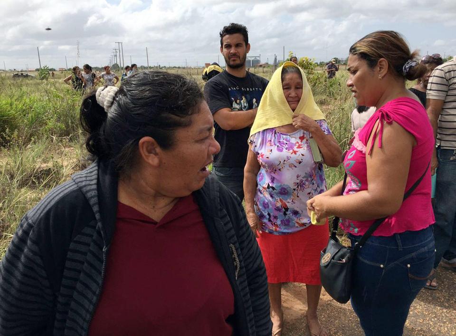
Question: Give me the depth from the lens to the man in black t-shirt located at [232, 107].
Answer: About 2.68 metres.

